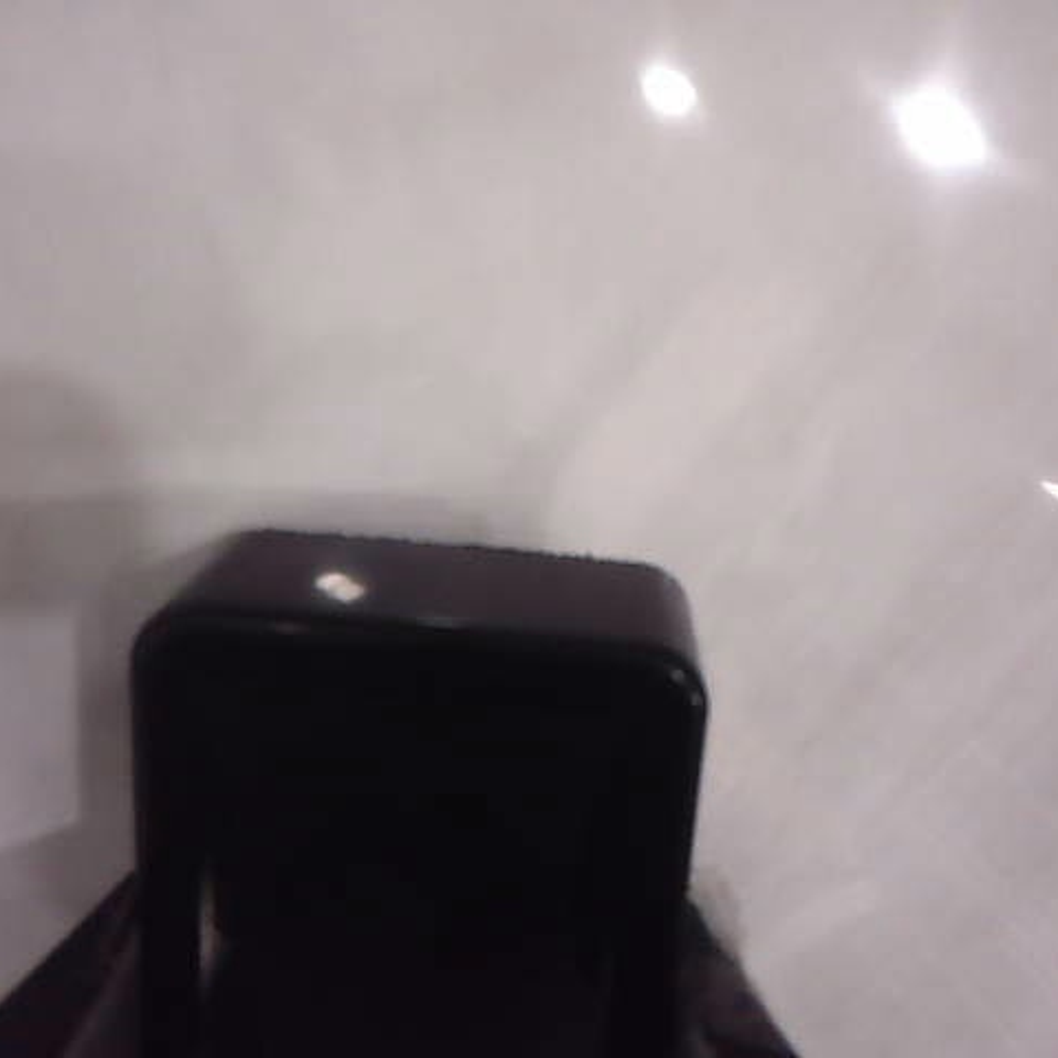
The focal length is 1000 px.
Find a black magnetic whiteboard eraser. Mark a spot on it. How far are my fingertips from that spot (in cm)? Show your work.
Where the fingertips would meet: at (406, 915), depth: about 9.6 cm
Black magnetic whiteboard eraser: at (415, 772), depth: about 9.6 cm
Forward = object depth - fingertip depth = 9.6 - 9.6 = 0.0 cm
Right of the fingertips: about 0.1 cm
Down from the fingertips: about -1.3 cm
Straight-line distance = sqrt(forward^2 + right^2 + down^2) = sqrt(0.0^2 + 0.1^2 + (-1.3)^2) = 1.3 cm
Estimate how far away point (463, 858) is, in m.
0.098
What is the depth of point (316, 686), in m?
0.094
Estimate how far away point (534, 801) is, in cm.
9.7
